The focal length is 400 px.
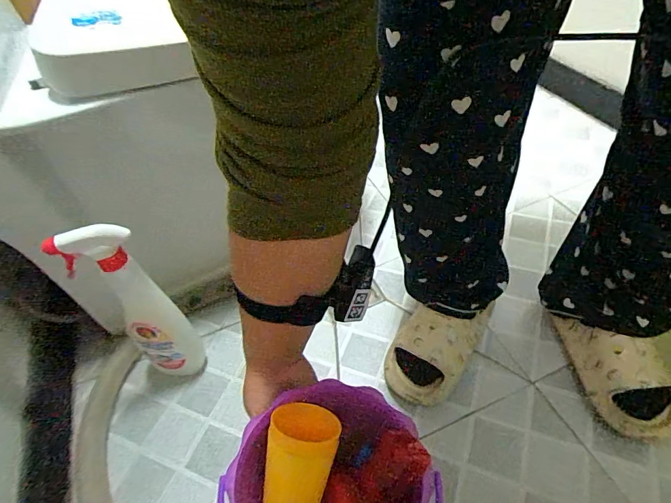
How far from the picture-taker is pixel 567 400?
0.563m

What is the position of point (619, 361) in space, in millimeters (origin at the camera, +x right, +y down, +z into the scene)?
(366, 142, 522)

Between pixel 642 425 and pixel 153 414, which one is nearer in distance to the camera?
pixel 642 425

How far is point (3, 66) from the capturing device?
1.661 ft

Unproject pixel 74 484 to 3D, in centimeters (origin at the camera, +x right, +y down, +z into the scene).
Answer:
(-34.4, 30.7, 53.4)

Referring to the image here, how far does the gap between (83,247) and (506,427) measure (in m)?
0.578

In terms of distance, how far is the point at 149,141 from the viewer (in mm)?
655

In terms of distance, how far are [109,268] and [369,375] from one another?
0.390 meters

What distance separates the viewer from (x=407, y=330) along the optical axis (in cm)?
61.2

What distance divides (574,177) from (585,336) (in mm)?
526

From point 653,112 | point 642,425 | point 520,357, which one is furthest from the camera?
point 520,357

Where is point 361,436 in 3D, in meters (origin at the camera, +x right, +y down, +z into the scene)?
(0.022, 0.152, 0.333)

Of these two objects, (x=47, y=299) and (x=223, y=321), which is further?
(x=223, y=321)

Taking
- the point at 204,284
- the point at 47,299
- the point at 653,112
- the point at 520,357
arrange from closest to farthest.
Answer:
the point at 653,112 < the point at 47,299 < the point at 520,357 < the point at 204,284

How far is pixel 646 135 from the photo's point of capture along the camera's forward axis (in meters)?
0.390

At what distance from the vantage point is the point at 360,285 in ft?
1.199

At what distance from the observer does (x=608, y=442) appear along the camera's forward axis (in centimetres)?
52.3

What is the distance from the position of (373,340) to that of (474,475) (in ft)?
0.766

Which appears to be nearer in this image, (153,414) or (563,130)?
(153,414)

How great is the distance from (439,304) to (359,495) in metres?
0.332

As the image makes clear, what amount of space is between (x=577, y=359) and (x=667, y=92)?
0.371 metres

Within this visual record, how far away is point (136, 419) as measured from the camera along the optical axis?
0.608 metres

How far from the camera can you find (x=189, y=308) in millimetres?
708
